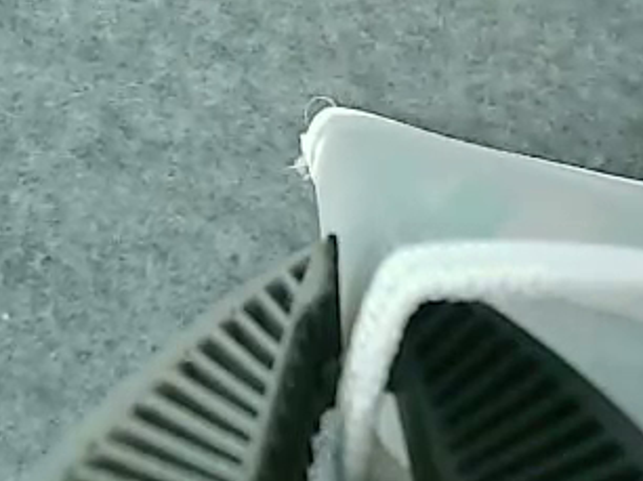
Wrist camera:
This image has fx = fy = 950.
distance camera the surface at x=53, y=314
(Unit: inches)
12.0 inches
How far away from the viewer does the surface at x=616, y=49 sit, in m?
0.338 metres
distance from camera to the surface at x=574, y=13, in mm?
340 millimetres
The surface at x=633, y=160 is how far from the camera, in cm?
32.7 centimetres
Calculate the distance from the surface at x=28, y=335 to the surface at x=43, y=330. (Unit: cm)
0.4 centimetres
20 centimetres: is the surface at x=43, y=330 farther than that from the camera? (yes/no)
yes
